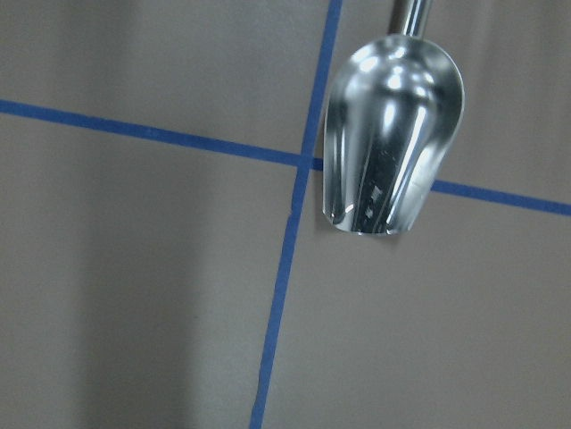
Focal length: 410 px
Estimate the camera's range to pixel [39, 231].
a) 15.8 cm b) 31.7 cm c) 3.9 cm d) 7.8 cm
-> b)
Checking: how far is pixel [86, 37] from my camera right now?
a) 31.0 cm b) 50.7 cm
-> a)
How far is pixel [39, 231] from pixel [86, 37]?
a) 25.6 cm b) 15.2 cm
-> b)
what is distance of pixel [8, 371] to the camera
a) 32.2 cm b) 16.7 cm
-> a)
Roughly how far is pixel [245, 46] from pixel [422, 408] in the actual scene?
a) 12.1 cm b) 20.0 cm c) 32.8 cm d) 7.4 cm
-> c)
Guess how far pixel [433, 383] is from the lens.
a) 11.5 cm b) 34.6 cm c) 60.2 cm d) 19.9 cm
-> b)
What is the distance between the camera and pixel [245, 46]?
a) 22.0 cm b) 31.8 cm c) 15.1 cm
-> b)
Estimate how far from the lens pixel [374, 93] is.
a) 29.4 cm b) 57.1 cm
-> a)
